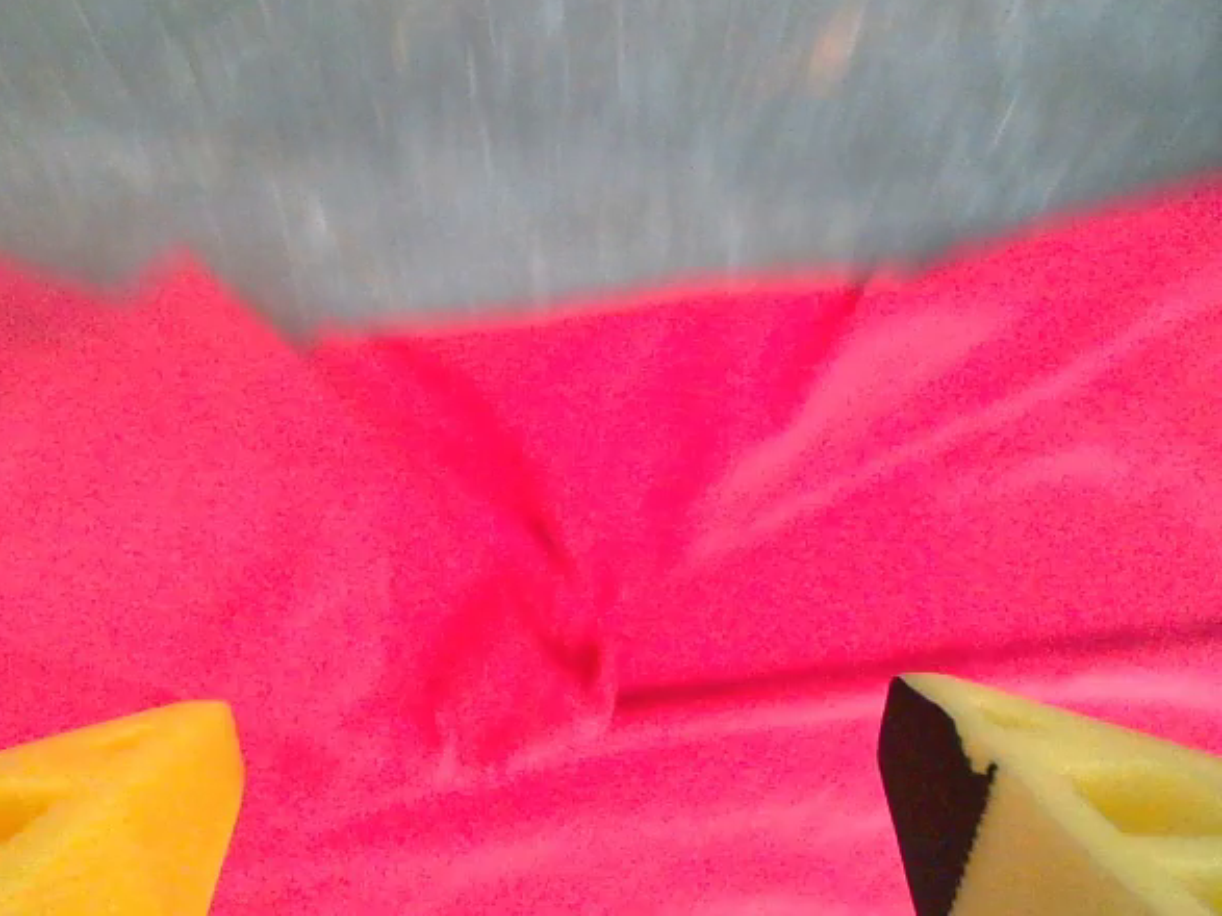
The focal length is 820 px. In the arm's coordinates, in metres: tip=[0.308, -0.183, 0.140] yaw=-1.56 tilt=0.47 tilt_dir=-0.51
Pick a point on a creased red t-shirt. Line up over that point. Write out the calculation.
Creased red t-shirt: at (515, 544)
Going straight down, the gripper lands at: (447, 538)
Gap right in the image ≈ 0.018 m
Gap up in the image ≈ -0.003 m
Image right, in the arm's axes = (cos(yaw), sin(yaw)) = (cos(-1.56), sin(-1.56)) = (0.011, -1.000)
Image up, in the arm's axes = (-sin(yaw), cos(yaw)) = (1.000, 0.011)
Move = gap right × image right + gap up × image up = 0.018 × (0.011, -1.000) + (-0.003) × (1.000, 0.011) = (-0.003, -0.018) m
Goal = tip + move = (0.308, -0.183) + (-0.003, -0.018) = (0.305, -0.201) m
Length of the move = √((-0.003)² + (-0.018)²) = 0.018 m
Already lined up (within 0.02 m)? 0.018 < 0.02, so yes
